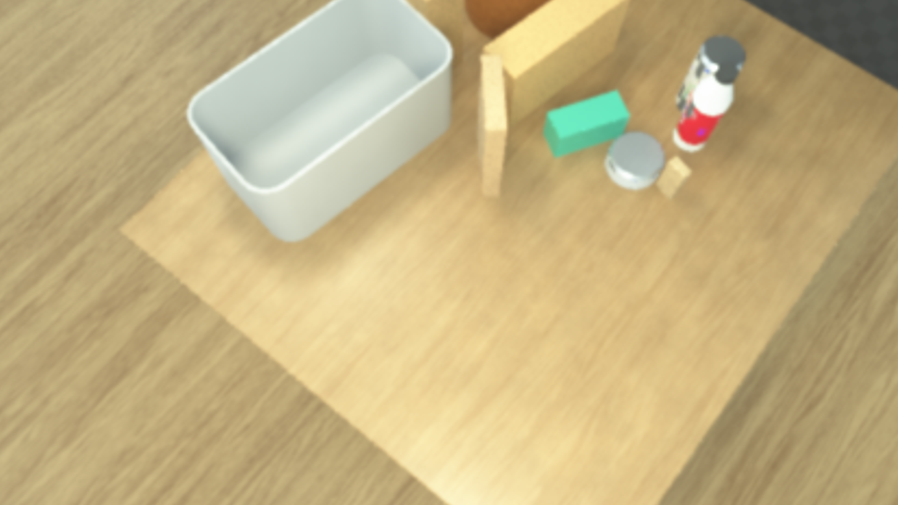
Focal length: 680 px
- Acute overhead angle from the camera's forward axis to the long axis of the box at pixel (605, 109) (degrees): 71
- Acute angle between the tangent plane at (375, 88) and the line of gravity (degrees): 90
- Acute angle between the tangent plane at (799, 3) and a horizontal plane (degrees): 90
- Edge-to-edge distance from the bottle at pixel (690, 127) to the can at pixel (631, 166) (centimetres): 4.2
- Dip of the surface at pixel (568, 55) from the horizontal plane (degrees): 89
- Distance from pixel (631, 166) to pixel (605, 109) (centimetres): 9.5
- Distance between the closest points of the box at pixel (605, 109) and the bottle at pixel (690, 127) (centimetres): 8.3
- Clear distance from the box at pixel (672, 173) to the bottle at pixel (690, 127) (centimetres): 6.7
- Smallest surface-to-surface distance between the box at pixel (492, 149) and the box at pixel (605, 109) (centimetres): 7.7
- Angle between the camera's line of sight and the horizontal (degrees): 66
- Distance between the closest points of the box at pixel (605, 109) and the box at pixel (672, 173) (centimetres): 9.7
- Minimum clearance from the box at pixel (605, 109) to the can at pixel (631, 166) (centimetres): 1.2
